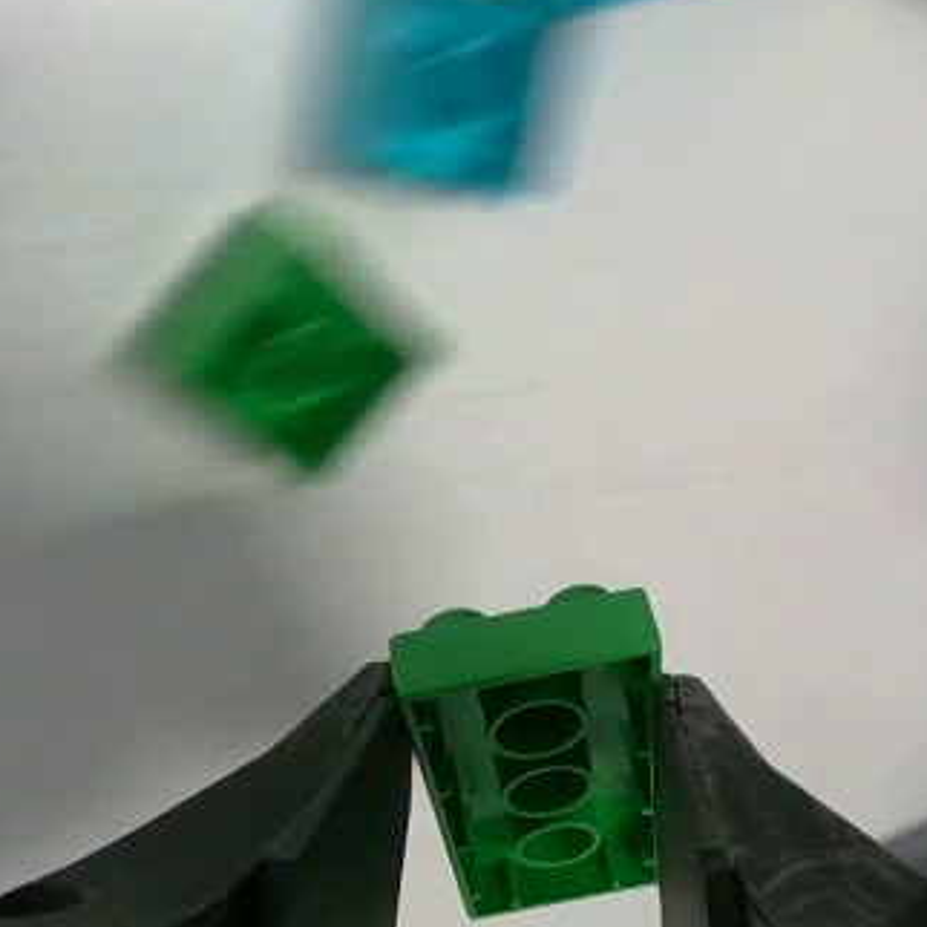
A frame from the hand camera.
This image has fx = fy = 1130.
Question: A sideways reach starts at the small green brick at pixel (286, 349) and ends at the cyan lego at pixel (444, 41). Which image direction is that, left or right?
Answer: right

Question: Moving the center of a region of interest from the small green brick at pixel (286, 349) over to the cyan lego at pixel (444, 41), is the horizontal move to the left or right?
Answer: right

